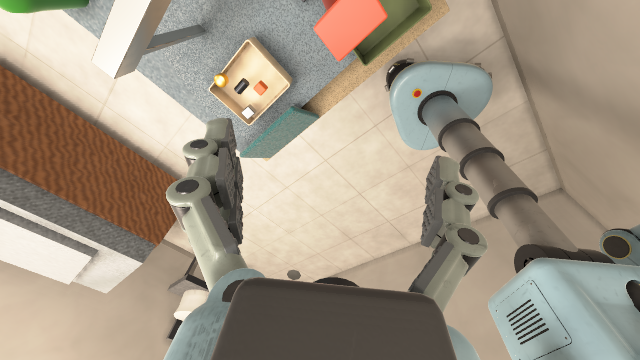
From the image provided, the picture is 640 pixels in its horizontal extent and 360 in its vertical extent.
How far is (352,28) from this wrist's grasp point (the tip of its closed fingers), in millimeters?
118

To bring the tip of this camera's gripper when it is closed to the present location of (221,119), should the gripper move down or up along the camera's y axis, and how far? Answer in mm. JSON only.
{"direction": "up", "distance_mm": 20}

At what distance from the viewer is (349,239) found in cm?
241.7

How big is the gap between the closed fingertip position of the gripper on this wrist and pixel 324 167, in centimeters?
171.1

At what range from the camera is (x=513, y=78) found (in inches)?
53.11

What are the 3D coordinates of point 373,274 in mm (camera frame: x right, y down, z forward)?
(572, 1010, 2493)

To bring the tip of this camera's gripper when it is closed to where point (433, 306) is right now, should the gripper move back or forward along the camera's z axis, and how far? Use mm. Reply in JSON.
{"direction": "back", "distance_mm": 111}

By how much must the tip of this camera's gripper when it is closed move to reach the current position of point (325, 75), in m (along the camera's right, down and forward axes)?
(0.006, -0.268, 0.483)

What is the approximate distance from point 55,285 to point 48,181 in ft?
3.822

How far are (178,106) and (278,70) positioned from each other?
4.488 ft

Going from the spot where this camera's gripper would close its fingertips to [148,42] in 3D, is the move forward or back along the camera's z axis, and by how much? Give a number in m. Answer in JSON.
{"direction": "forward", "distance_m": 0.238}

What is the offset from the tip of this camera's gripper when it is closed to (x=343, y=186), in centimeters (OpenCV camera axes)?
(19.0, 6.8, 182.0)

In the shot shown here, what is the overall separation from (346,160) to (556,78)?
1.176 m

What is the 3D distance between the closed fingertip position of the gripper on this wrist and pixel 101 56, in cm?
44.3

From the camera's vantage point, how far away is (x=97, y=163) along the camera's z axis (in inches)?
61.81

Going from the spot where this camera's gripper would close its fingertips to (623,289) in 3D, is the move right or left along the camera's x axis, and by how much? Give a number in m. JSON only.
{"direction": "right", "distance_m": 0.514}

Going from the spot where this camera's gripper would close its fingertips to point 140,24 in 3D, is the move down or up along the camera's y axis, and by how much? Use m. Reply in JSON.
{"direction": "up", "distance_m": 0.206}

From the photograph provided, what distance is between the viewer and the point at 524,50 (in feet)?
3.717

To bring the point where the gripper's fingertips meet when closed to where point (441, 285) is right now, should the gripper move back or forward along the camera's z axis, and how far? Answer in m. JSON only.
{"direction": "back", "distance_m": 0.068}

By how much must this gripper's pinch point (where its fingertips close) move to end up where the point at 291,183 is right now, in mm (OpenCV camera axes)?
(-251, 43, 1841)
